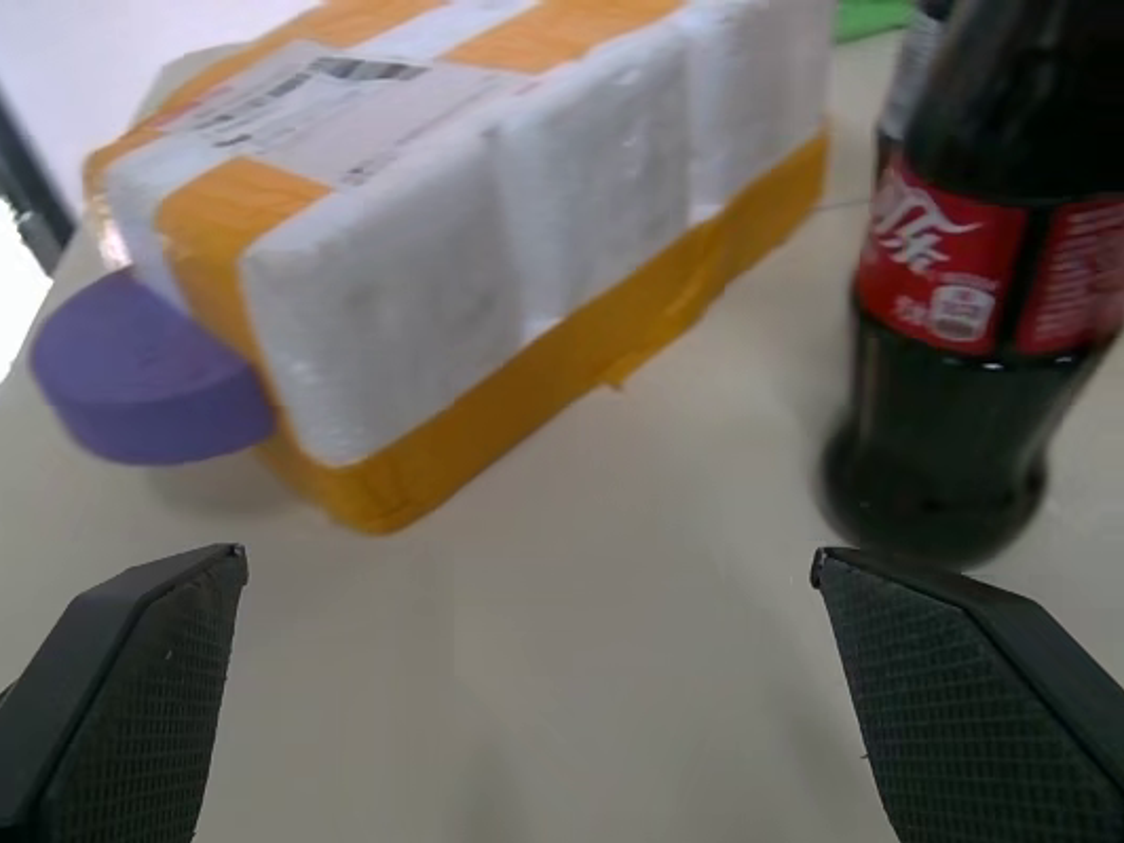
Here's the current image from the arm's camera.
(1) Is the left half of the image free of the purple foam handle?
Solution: no
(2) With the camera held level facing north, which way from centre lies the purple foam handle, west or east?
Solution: west
